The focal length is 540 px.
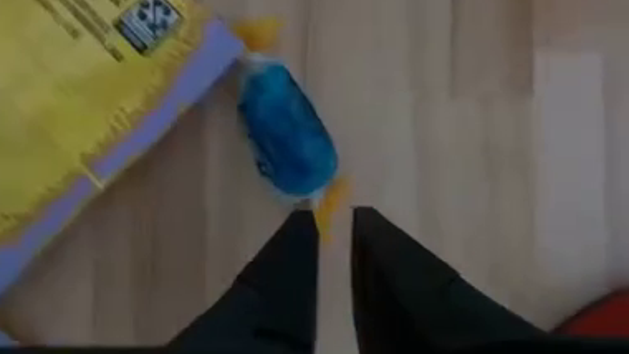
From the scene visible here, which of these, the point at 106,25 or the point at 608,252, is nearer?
the point at 106,25

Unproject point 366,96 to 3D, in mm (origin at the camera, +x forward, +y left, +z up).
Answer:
(140, -13, 21)

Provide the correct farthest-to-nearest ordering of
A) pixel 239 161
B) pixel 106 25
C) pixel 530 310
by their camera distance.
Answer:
pixel 530 310 → pixel 239 161 → pixel 106 25

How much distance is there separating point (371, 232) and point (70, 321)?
0.075m

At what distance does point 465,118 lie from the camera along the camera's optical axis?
148mm

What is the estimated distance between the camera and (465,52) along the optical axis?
0.148 m

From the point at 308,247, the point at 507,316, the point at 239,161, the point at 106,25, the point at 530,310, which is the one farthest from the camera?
the point at 530,310

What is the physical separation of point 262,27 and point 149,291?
70mm

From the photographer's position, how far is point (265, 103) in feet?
0.400

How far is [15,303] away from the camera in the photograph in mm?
118

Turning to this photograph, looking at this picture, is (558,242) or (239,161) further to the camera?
(558,242)

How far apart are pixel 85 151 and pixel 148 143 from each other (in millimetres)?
13

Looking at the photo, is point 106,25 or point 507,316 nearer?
point 507,316

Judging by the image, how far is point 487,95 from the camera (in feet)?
0.491

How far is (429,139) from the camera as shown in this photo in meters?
0.145

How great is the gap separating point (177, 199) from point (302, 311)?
69 mm

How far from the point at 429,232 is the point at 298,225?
5.9 centimetres

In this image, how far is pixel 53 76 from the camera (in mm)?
106

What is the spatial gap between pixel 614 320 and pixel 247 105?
4.42 inches

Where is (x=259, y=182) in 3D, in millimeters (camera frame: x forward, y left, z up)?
(133, 14, -1)

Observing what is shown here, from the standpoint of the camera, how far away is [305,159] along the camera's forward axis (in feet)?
0.404

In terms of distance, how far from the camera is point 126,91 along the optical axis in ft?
0.366

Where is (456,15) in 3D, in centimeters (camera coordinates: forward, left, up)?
(14.7, -3.8, 4.4)
